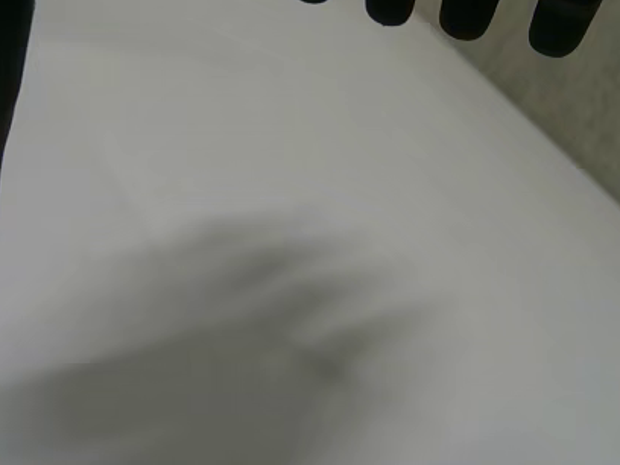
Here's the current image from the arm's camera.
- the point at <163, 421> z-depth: 17.5 centimetres
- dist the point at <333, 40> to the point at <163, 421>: 38.8 centimetres
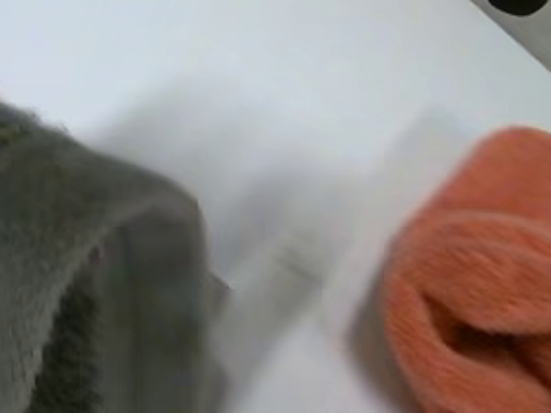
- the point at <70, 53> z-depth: 27.0 centimetres
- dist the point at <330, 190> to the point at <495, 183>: 7.1 centimetres
